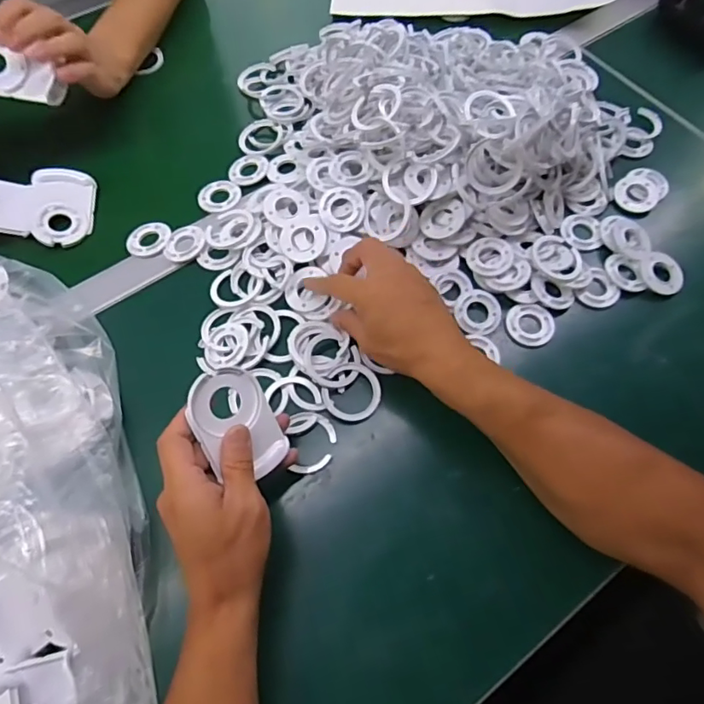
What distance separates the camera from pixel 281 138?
0.575 metres

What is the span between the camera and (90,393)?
16.69 inches

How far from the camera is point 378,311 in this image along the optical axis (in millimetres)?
394

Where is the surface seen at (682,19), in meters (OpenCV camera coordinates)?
(0.432, -0.435, 0.646)

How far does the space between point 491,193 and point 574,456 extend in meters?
0.257

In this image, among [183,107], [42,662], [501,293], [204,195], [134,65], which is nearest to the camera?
[42,662]

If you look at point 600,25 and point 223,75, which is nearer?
point 600,25

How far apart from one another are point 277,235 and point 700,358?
396 millimetres

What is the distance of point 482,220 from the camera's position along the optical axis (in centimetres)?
49.4

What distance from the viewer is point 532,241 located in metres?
0.505

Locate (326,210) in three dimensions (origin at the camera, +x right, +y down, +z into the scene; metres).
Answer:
(-0.023, -0.137, 0.496)

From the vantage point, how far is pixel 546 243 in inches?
19.43

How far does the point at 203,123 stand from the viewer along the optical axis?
77.4cm

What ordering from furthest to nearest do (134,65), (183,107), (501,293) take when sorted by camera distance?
(183,107) → (134,65) → (501,293)

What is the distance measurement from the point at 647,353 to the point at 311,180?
0.354 m

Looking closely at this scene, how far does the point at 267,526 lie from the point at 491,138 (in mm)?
379

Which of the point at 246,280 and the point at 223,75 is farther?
the point at 223,75

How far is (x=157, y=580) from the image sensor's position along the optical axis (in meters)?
0.407

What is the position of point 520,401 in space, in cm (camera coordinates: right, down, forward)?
(12.7, 3.7, 37.9)

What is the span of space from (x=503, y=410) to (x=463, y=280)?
161 mm

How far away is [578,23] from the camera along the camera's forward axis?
2.114 feet

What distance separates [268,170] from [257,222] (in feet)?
0.285
